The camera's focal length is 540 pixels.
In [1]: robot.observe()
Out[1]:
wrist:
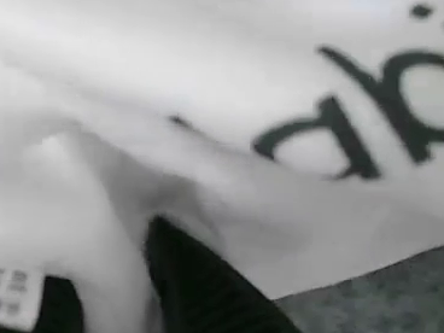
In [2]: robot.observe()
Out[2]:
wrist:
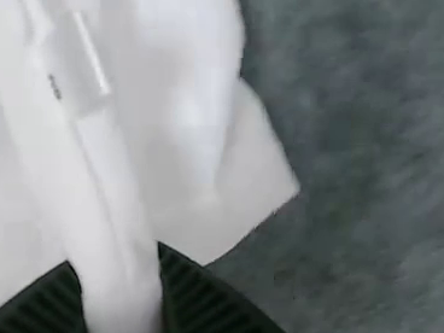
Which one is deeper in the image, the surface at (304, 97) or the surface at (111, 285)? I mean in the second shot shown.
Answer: The surface at (304, 97) is the farther one.
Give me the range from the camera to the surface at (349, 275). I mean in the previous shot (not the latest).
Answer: Roughly 12.5 cm.
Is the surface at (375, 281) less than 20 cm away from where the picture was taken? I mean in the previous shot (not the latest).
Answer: yes
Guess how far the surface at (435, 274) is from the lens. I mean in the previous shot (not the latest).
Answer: 12.5 cm, roughly.
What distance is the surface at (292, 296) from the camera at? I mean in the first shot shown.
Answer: It's about 12.7 cm away.
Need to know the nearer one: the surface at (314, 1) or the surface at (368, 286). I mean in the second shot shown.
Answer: Should be the surface at (314, 1).
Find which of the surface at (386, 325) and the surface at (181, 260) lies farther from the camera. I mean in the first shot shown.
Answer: Farther: the surface at (386, 325)
